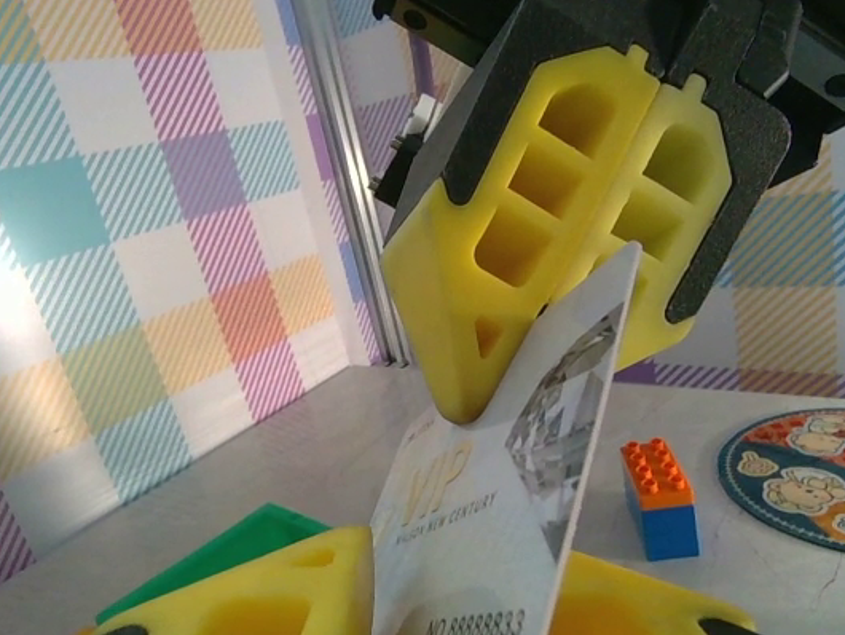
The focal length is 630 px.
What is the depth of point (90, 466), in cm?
61.8
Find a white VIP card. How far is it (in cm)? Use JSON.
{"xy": [487, 530], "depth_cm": 7.8}
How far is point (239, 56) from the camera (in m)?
0.747
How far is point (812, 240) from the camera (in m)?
0.568
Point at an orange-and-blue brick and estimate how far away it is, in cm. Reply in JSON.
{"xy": [659, 498], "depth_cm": 38.1}
